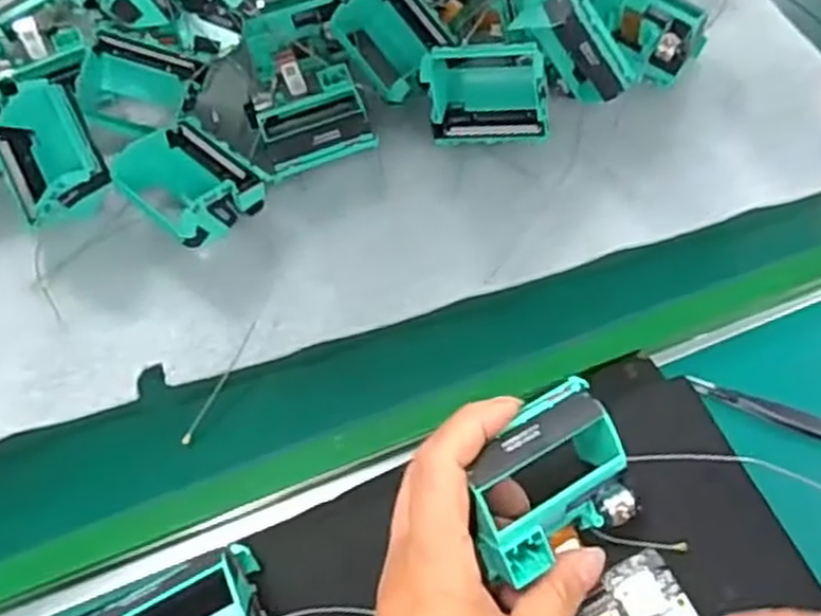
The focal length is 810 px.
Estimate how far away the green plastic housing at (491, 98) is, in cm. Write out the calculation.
Opposite edges: (421, 86), (547, 86)
Real span ≈ 7.5 cm
Apparent span = 547 - 421 = 126 px
Distance from the camera = focal length * real span / apparent span = 810 * 7.5 / 126 = 48.2 cm
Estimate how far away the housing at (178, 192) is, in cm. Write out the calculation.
Opposite edges: (133, 141), (234, 225)
Real span ≈ 7.7 cm
Apparent span = sqrt((234 - 133)^2 + (225 - 141)^2) = 131 px
Distance from the camera = focal length * real span / apparent span = 810 * 7.7 / 131 = 47.6 cm
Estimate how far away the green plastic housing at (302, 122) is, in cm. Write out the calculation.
Opposite edges: (250, 155), (368, 114)
Real span ≈ 7.6 cm
Apparent span = sqrt((368 - 250)^2 + (155 - 114)^2) = 125 px
Distance from the camera = focal length * real span / apparent span = 810 * 7.6 / 125 = 49.2 cm
